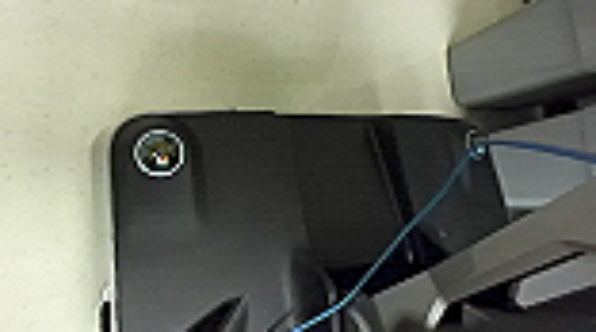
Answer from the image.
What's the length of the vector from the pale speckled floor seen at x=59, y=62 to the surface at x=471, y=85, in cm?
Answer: 103.1 centimetres
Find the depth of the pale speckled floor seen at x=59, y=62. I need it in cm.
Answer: 61.4 centimetres
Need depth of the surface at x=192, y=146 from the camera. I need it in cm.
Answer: 41.4 centimetres
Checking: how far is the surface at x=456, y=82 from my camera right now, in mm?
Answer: 1072 millimetres
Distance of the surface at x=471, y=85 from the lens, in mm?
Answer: 1030 millimetres
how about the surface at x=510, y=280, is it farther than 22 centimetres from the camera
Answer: yep
